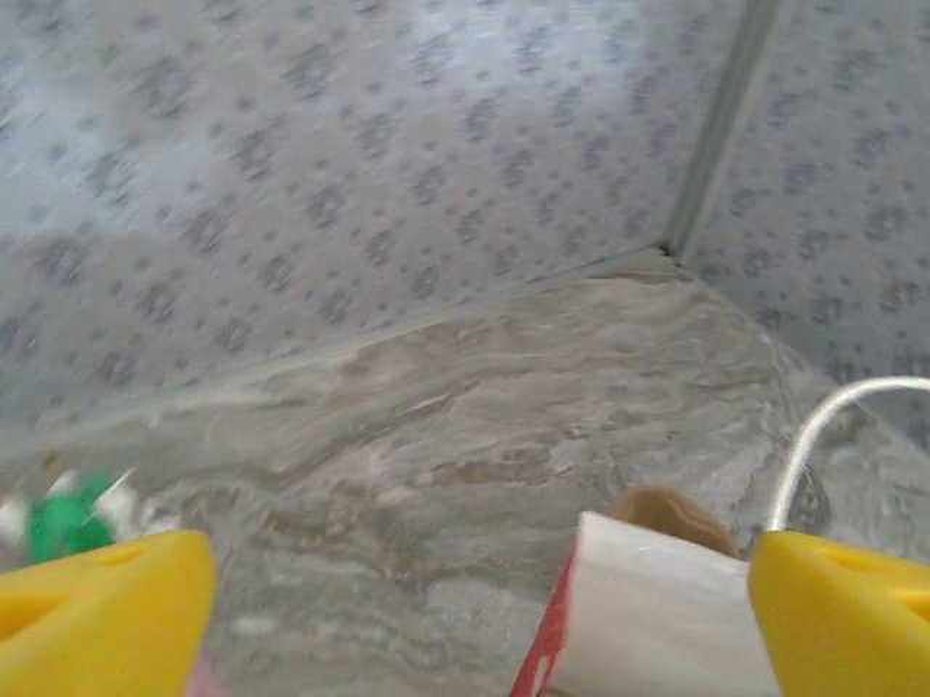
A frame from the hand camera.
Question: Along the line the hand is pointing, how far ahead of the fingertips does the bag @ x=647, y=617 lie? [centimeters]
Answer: That'd be 11.8 centimeters.

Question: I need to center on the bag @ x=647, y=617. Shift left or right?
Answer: I'd say right.

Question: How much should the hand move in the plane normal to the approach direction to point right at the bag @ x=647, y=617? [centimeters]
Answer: Move the gripper 8.0 centimeters to the right and 15.7 centimeters down.

